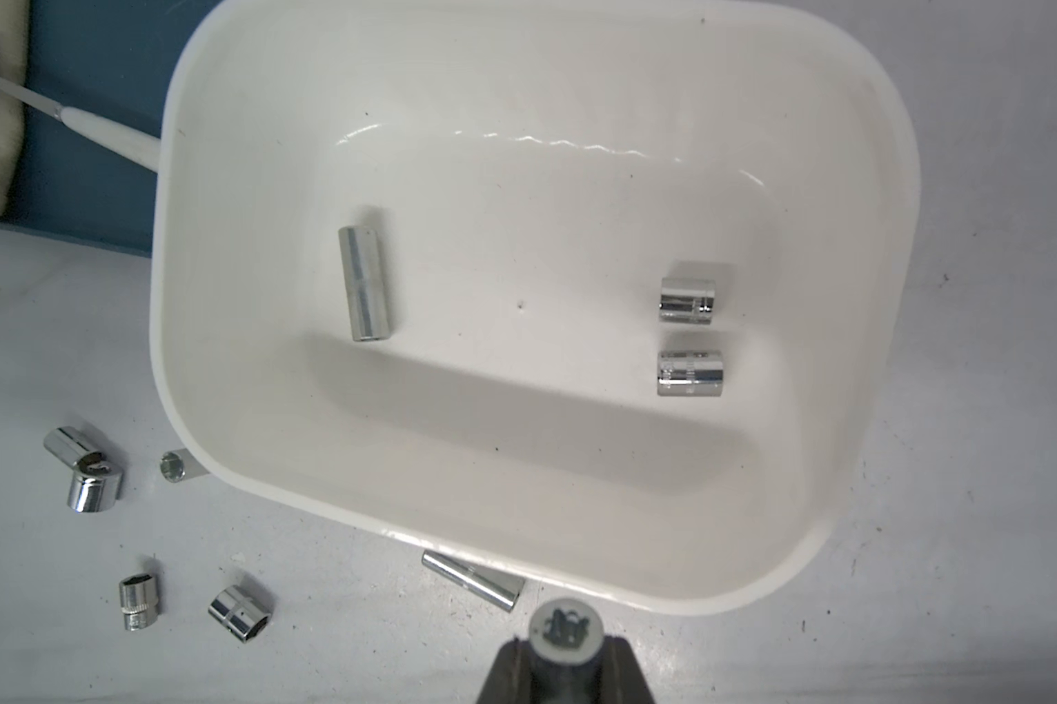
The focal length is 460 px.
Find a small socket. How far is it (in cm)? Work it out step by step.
Position in the image: (139, 588)
Edges: (136, 575), (142, 628)
Size in the image = √((142 - 136)² + (628 - 575)²) = 53 px
Physical size ≈ 2.8 cm
Distance = focal length · physical size / size in the image = 460 · 2.8 / 53 = 24.3 cm
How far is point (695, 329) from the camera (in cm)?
19.4
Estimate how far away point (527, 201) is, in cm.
20.3
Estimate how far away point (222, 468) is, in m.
0.174
